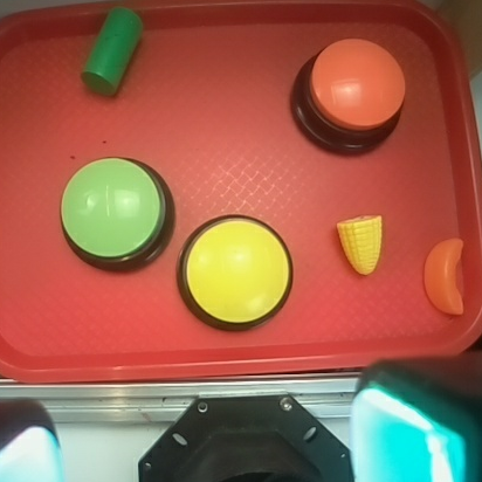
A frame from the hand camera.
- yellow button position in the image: (235, 269)
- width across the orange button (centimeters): 7.5
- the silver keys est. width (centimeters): Silver keys not found.
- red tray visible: Yes.
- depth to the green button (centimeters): 28.3
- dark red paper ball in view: No.
